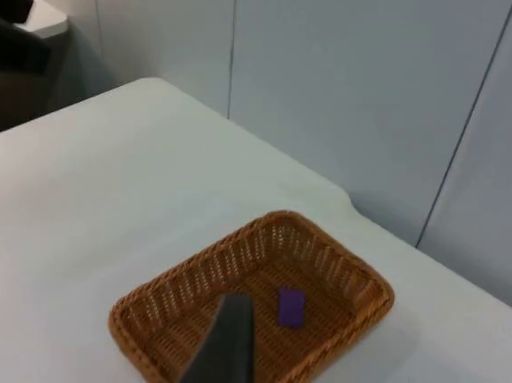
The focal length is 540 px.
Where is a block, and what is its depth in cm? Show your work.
Pixel: (290, 307)
Edge pixels: (289, 325), (292, 289)
Size in the image = sqrt((292 - 289)**2 + (325 - 289)**2) = 36 px
Actual size ~ 4.3 cm
Distance from the camera = focal length * actual size / size in the image = 540 * 4.3 / 36 = 64.5 cm
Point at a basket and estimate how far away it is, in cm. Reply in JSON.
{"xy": [172, 297], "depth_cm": 64.5}
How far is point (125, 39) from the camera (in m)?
1.153
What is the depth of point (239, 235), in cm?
69.9
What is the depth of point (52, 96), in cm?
154.2
